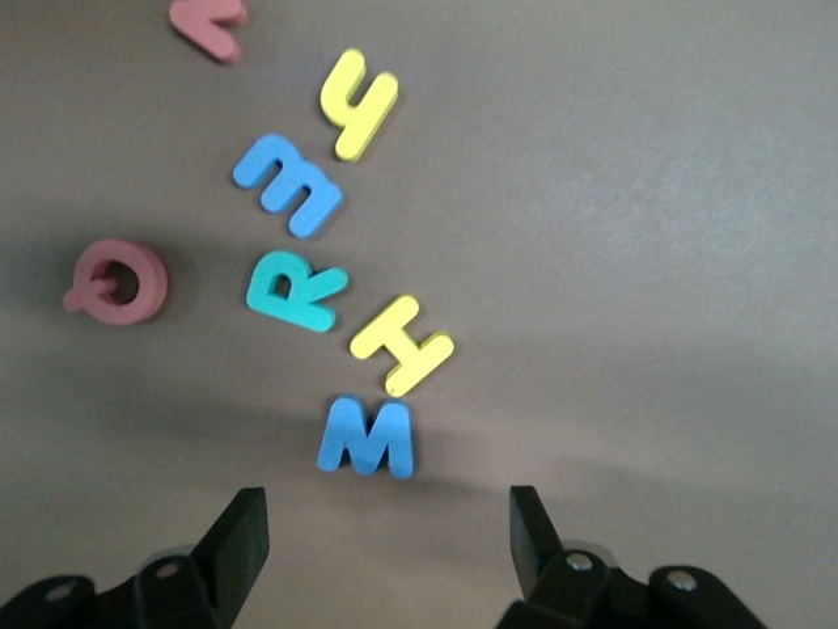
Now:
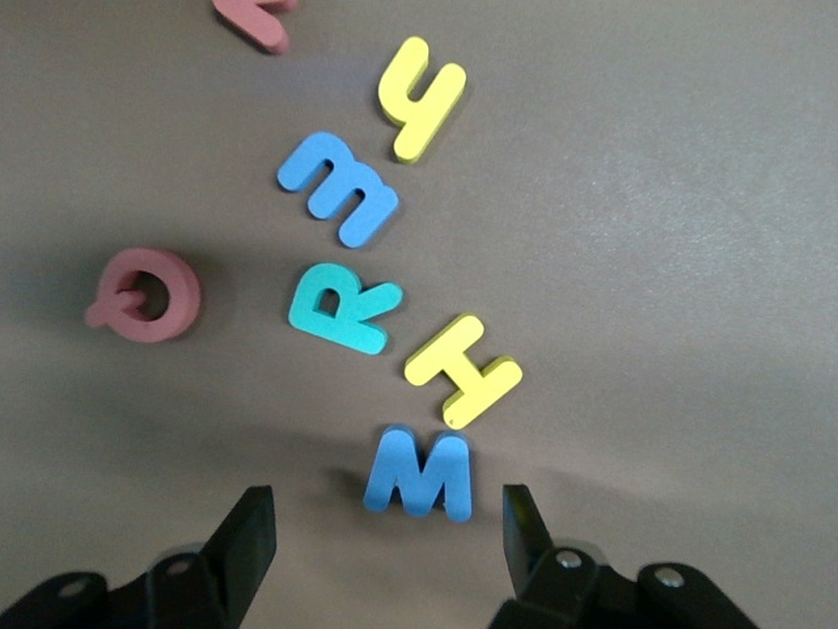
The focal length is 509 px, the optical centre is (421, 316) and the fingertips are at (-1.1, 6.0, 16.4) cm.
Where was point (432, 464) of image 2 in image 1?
[377, 428]
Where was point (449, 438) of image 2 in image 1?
[392, 405]
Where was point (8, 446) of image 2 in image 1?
out of view
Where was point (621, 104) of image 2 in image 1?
[537, 108]
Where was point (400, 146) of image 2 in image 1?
[341, 146]
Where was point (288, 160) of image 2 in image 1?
[242, 160]
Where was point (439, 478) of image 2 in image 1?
[383, 441]
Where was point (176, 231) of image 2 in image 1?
[143, 224]
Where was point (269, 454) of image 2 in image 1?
[233, 422]
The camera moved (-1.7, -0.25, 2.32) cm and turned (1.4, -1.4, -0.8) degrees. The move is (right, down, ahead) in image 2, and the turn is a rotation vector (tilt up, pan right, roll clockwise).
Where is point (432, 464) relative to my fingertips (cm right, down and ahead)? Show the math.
In image 1: (377, 428)
Lens distortion: small
Without the rotation = (377, 428) rotated by (-1.4, 1.4, 0.8) degrees = (388, 440)
Parallax in x = 388 − 432 = -44 px
Pixels from centre = 388 − 421 = -33 px
Depth = (focal length × move right − pixels from centre × move ahead) / parallax = (509 × (-1.7) − (-33) × 2.32) / (-44) = (-865.3 − (-76.56)) / (-44) = -788.74 / (-44) = 17.9 cm
Right of the camera = (x − centre x) × depth / focal length = (432 − 421) × 17.9 / 509 = 0.4 cm
Down from the camera = (y − centre y) × depth / focal length = (464 − 316) × 17.9 / 509 = 5.2 cm
Offset = (right, down, depth) − fingertips = (0.4, 5.2, 17.9) − (-1.1, 6.0, 16.4) = (1.5, -0.8, 1.5) cm
Between the fingers? no
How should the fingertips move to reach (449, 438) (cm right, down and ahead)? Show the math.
In image 1: (392, 405)
Lens distortion: small
Without the rotation = (392, 405) rotated by (-1.4, 1.4, 0.8) degrees = (403, 417)
Parallax in x = 403 − 449 = -46 px
Pixels from centre = 403 − 421 = -18 px
Depth = (focal length × move right − pixels from centre × move ahead) / parallax = (509 × (-1.7) − (-18) × 2.32) / (-46) = (-865.3 − (-41.76)) / (-46) = -823.54 / (-46) = 17.9 cm
Right of the camera = (x − centre x) × depth / focal length = (449 − 421) × 17.9 / 509 = 1.0 cm
Down from the camera = (y − centre y) × depth / focal length = (438 − 316) × 17.9 / 509 = 4.3 cm
Offset = (right, down, depth) − fingertips = (1.0, 4.3, 17.9) − (-1.1, 6.0, 16.4) = (2.1, -1.7, 1.5) cm
Between the fingers? no
